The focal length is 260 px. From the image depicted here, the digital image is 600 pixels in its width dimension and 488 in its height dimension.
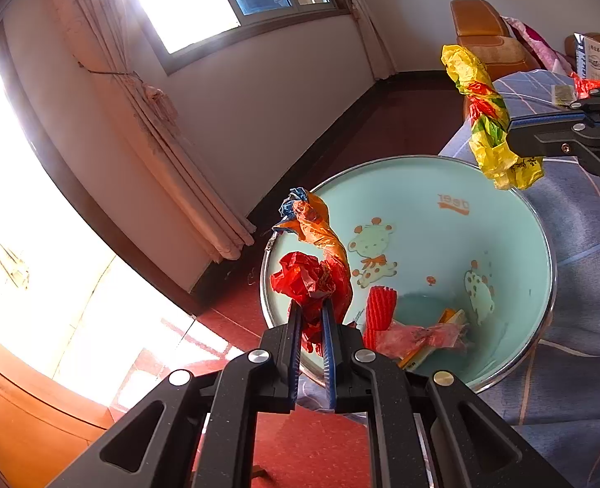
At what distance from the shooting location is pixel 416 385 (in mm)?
67

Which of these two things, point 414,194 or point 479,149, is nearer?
point 479,149

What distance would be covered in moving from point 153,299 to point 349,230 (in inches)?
53.78

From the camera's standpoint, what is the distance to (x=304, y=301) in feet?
0.365

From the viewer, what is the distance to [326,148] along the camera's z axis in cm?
153.4

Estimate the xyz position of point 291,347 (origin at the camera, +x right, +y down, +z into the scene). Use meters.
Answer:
(-0.003, 0.037, 0.086)

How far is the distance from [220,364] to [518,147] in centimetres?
97.2

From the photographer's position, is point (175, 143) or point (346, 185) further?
point (175, 143)

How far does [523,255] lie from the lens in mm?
138

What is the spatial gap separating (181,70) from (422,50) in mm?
2150

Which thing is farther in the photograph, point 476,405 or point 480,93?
point 480,93

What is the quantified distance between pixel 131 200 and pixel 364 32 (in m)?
2.211

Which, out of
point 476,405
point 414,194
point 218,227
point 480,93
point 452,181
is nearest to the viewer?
point 476,405

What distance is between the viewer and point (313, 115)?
1.406 m

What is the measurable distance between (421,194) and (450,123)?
1537 millimetres

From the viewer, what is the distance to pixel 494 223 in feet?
0.591

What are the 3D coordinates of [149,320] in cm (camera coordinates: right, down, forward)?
(-81.2, 40.8, 116.3)

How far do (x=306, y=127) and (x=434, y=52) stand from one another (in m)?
1.631

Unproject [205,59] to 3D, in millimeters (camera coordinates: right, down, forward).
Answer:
(-399, -757, 805)

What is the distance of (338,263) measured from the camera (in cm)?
13.9

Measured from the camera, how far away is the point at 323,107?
57.89 inches

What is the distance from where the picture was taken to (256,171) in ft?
3.819

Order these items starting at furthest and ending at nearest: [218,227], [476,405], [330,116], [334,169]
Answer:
[330,116] > [334,169] > [218,227] > [476,405]
